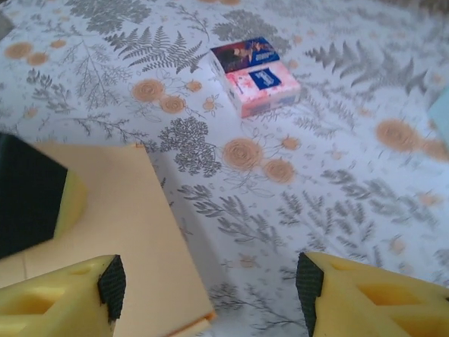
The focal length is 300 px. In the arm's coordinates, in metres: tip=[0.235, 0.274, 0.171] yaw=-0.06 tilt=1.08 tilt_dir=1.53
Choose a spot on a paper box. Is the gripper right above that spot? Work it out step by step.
Paper box: at (115, 215)
Where the gripper would land: (217, 328)
Error right in the picture ≈ -0.066 m
Error up in the picture ≈ 0.059 m
Picture right, in the arm's axes = (cos(yaw), sin(yaw)) = (cos(-0.06), sin(-0.06)) = (0.998, -0.060)
Picture up, in the arm's axes = (-sin(yaw), cos(yaw)) = (0.060, 0.998)
Move = error right × picture right + error up × picture up = -0.066 × (0.998, -0.060) + 0.059 × (0.060, 0.998) = (-0.062, 0.063) m
Goal = tip + move = (0.235, 0.274) + (-0.062, 0.063) = (0.173, 0.337) m
Length of the move = √((-0.062)² + 0.063²) = 0.088 m
Lined up (within 0.02 m)? 0.088 ≥ 0.02, so no
